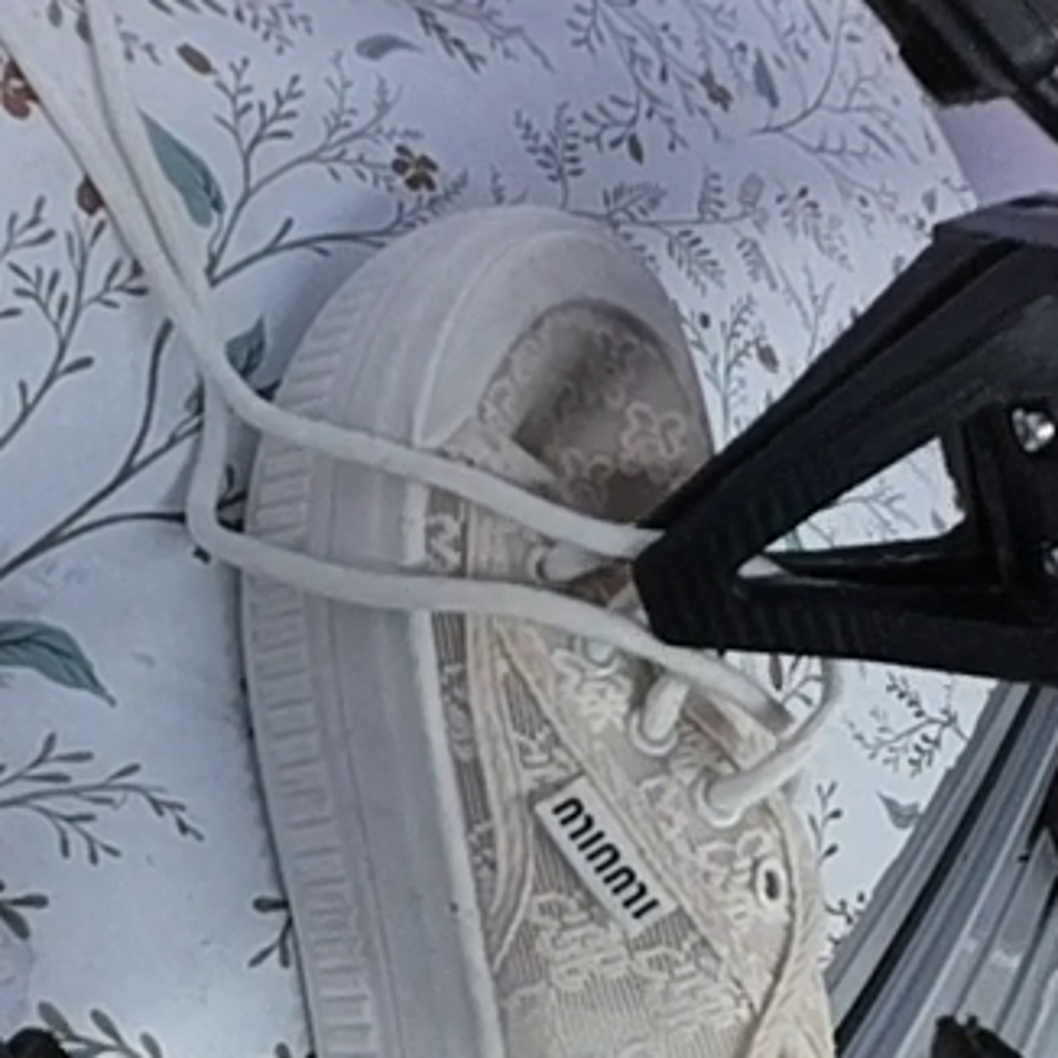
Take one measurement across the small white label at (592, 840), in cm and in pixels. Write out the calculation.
Actual span ≈ 2.4 cm
Edges: (558, 791), (652, 923)
Span in pixels = √((652 - 558)² + (923 - 791)²) = 162 px
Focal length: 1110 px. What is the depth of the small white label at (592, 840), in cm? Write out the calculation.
Distance = focal length × actual span / span in pixels = 1110 × 2.4 / 162 = 16.4 cm
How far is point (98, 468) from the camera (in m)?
0.187
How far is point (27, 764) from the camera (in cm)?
16.4
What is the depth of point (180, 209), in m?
0.214
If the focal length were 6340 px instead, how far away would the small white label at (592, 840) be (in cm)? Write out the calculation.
Distance = focal length × actual span / span in pixels = 6340 × 2.4 / 162 = 93.9 cm
